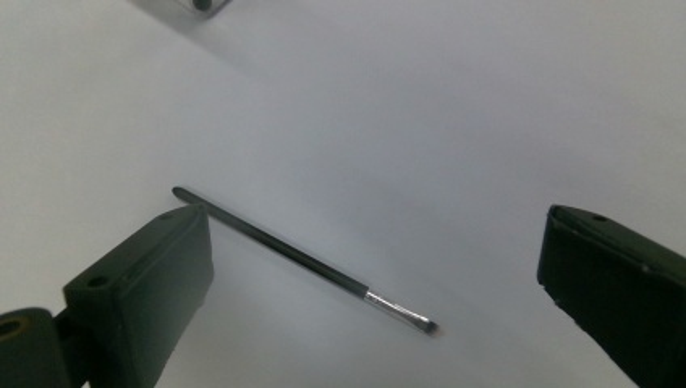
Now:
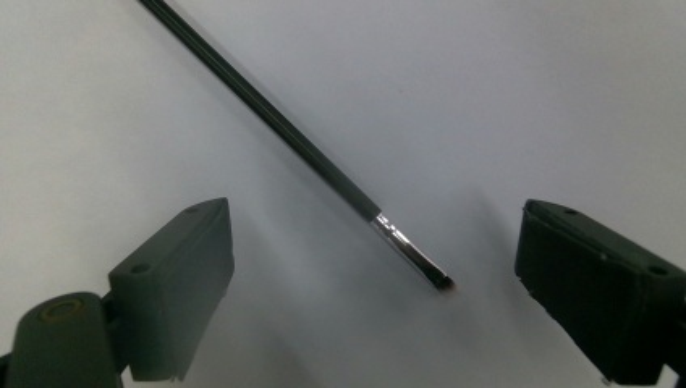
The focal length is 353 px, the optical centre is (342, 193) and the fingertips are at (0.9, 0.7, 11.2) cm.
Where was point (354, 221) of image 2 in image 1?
[345, 298]
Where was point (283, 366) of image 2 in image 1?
out of view
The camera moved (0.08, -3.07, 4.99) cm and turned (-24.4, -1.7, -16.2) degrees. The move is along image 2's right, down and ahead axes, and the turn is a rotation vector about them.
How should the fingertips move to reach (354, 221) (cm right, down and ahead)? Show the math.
Same point in image 1: (345, 298)
Lens distortion: small
Corrected for the turn = (345, 298) rotated by (24.4, 1.7, 16.2) degrees = (348, 145)
Parallax in y = 145 - 221 = -76 px
Pixels from centre = 145 - 193 = -48 px
Depth = (focal length * move down - pixels from centre * move ahead) / parallax = (353 * (-3.07) - (-48) * 4.99) / (-76) = (-1083.71 - (-239.52)) / (-76) = -844.19 / (-76) = 11.1 cm
Right of the camera = (x - centre x) * depth / focal length = (354 - 342) * 11.1 / 353 = 0.4 cm
Down from the camera = (y - centre y) * depth / focal length = (221 - 193) * 11.1 / 353 = 0.9 cm
From the fingertips = (right, down, depth) - fingertips = (0.4, 0.9, 11.1) - (0.9, 0.7, 11.2) = (-0.5, 0.2, -0.1) cm
Would closing now pinch that exact spot? yes
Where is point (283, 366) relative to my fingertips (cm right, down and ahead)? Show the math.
Same point in image 1: out of view, so can't triangulate
Depth ≈ 12.5 cm
Right of the camera = (x - centre x) * depth / focal length = (283 - 342) * 12.5 / 353 = -2.1 cm
Down from the camera = (y - centre y) * depth / focal length = (366 - 193) * 12.5 / 353 = 6.1 cm
From the fingertips = (right, down, depth) - fingertips = (-2.1, 6.1, 12.5) - (0.9, 0.7, 11.2) = (-3.0, 5.4, 1.3) cm
Would closing now pinch that exact spot? no
